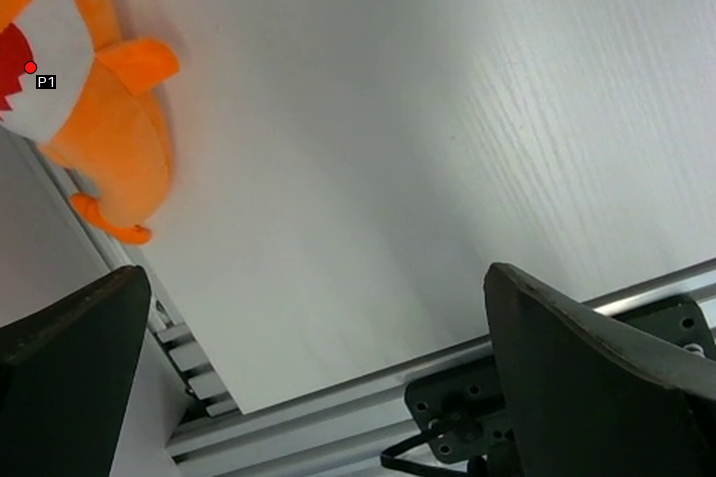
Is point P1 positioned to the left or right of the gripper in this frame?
left

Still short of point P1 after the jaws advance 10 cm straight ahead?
yes

